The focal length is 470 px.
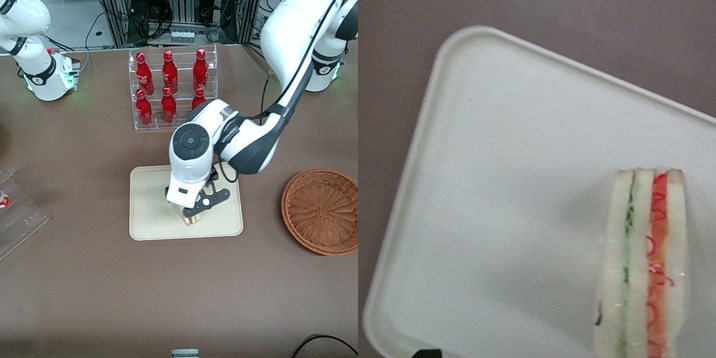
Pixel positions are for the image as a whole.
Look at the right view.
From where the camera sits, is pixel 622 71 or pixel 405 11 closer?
pixel 622 71

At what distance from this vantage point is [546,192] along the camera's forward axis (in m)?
0.35

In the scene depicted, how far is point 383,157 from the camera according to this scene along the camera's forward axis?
0.37 m

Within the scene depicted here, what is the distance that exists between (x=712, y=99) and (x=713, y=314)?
16.0cm

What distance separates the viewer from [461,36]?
0.34m

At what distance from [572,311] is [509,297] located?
0.164 ft

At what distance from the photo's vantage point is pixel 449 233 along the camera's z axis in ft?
1.21

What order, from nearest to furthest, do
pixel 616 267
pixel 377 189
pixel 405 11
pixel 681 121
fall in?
1. pixel 616 267
2. pixel 681 121
3. pixel 405 11
4. pixel 377 189

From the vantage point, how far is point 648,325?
10.20 inches

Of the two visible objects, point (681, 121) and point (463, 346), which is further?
point (463, 346)

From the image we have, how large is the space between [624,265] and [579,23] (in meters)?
0.17

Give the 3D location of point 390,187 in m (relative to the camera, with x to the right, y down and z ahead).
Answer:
(-0.107, 0.007, 0.375)

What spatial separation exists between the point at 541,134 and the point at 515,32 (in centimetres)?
7.1

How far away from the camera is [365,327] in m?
0.39

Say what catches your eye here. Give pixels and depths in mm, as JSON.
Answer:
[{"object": "tray", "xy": [496, 188], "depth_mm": 355}, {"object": "sandwich", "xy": [646, 273], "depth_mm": 271}]

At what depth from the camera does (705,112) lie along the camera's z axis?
315 millimetres

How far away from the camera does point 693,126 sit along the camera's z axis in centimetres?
31.7

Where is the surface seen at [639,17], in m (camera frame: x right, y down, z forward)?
(0.070, -0.108, 0.315)
